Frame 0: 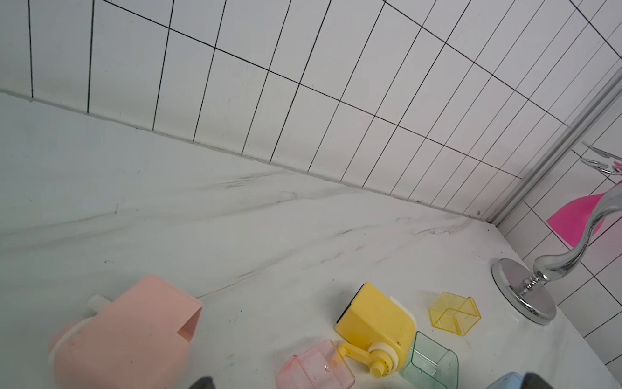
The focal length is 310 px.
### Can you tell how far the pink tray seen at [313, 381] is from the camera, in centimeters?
About 27.6cm.

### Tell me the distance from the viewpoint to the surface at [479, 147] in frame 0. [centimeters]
About 67.6cm.

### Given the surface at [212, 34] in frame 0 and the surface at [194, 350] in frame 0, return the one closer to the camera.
The surface at [194, 350] in frame 0.

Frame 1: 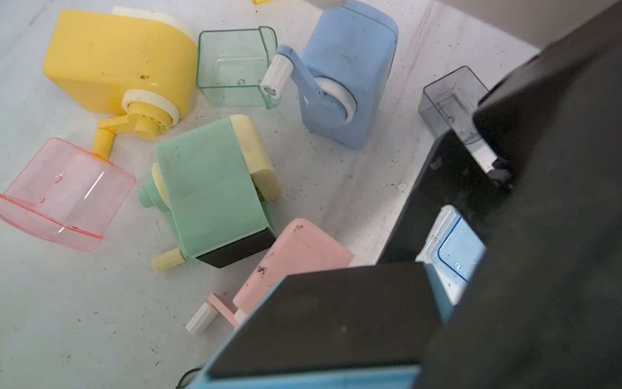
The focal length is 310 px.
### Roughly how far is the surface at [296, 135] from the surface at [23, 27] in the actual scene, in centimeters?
About 23.6cm.

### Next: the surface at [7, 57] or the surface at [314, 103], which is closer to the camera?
The surface at [314, 103].

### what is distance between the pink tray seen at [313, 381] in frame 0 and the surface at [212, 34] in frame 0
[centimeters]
About 42.8cm.

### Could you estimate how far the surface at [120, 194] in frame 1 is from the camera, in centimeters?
About 25.2cm.

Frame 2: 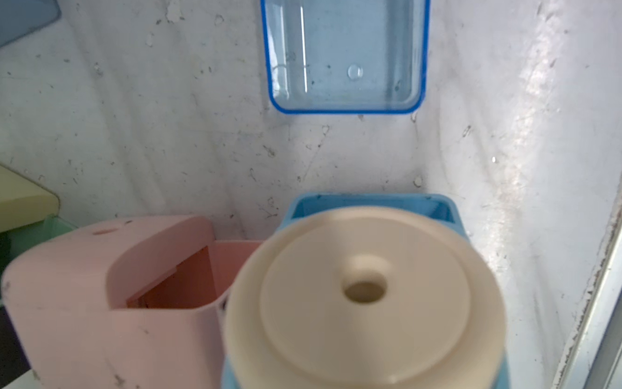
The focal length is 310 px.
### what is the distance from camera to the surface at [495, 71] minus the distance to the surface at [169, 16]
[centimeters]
About -2.5cm.

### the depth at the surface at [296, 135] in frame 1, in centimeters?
About 26.9cm.

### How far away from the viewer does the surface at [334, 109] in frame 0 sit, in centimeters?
About 56.2cm.

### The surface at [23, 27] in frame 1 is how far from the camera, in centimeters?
About 29.9cm.

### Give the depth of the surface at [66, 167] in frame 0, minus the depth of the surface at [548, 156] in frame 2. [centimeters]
27.5cm.

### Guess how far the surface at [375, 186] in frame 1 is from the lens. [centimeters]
About 25.6cm.

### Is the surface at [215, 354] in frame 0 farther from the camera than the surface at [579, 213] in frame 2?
Yes.

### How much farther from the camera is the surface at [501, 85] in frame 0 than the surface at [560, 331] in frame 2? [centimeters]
47.2cm.

